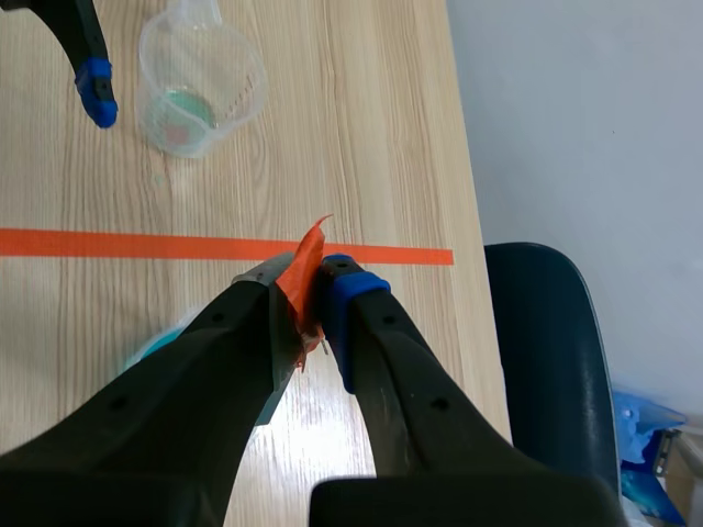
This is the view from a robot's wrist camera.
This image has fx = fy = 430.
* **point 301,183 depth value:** 0.447 m
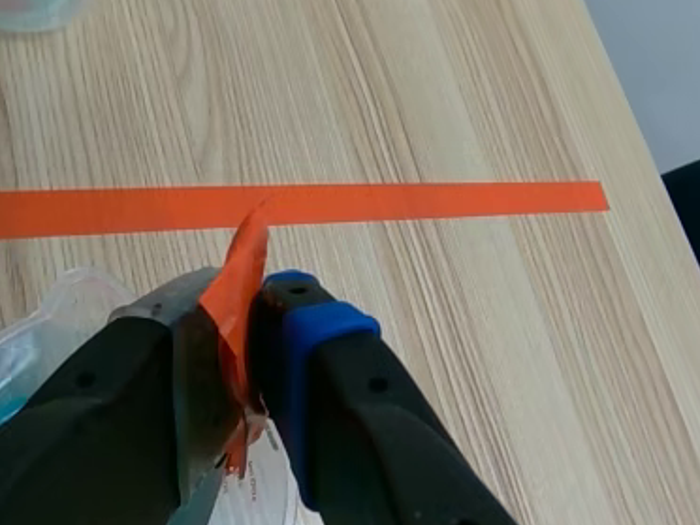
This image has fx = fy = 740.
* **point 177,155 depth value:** 0.324 m
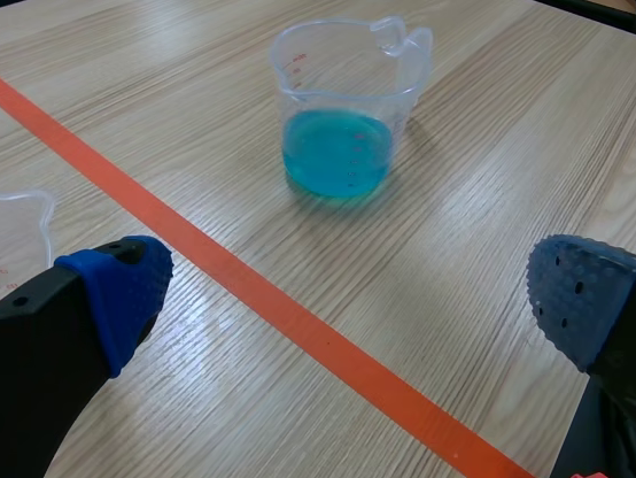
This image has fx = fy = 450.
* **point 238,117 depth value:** 0.360 m
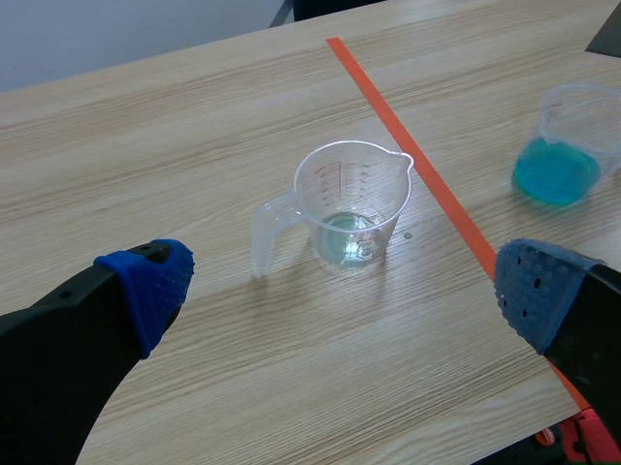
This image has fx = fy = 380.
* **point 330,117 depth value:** 0.470 m
